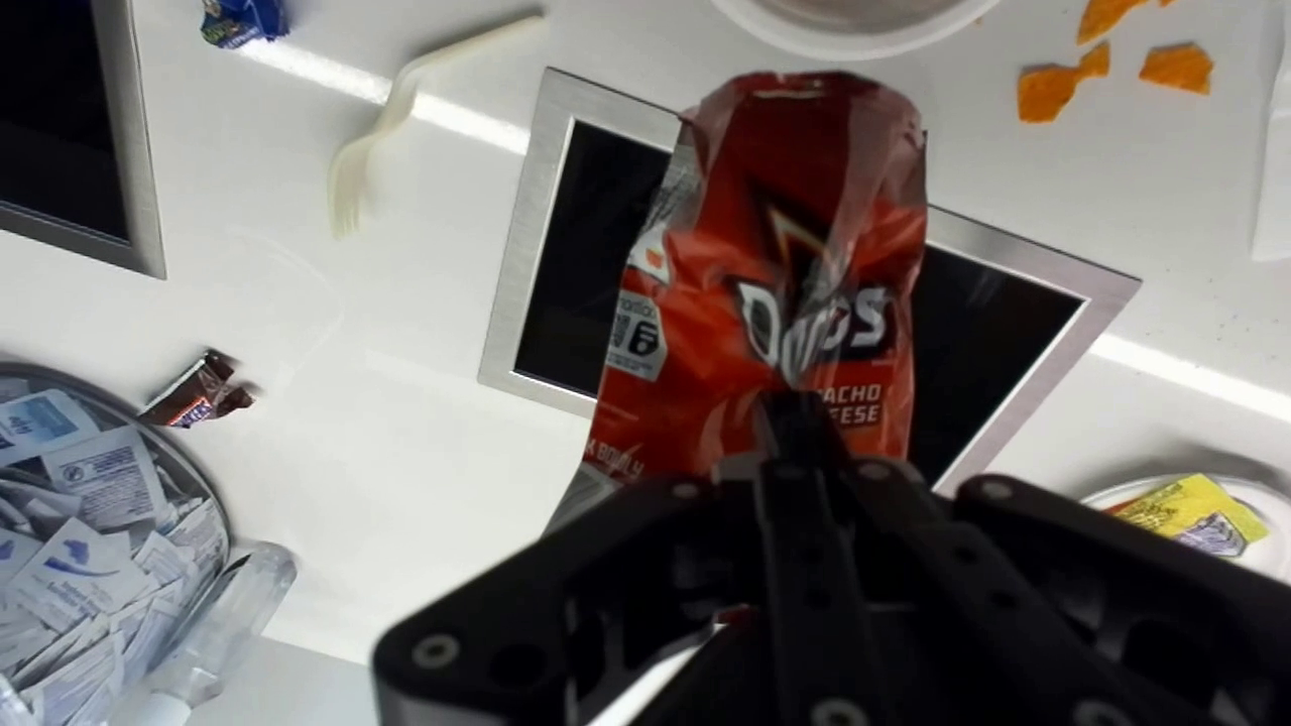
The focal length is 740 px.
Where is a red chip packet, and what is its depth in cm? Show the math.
Position in the image: (778, 253)
Endpoints: (624, 271), (910, 292)
Apparent size = sqrt((910 - 624)^2 + (292 - 271)^2) = 287 px
Actual size: about 6.6 cm
Depth = focal length * actual size / apparent size = 740 * 6.6 / 287 = 17.0 cm
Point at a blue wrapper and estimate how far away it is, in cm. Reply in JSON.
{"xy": [226, 33], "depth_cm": 31.9}
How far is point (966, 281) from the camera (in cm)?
34.9
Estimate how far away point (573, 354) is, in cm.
40.9
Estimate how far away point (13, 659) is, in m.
0.38
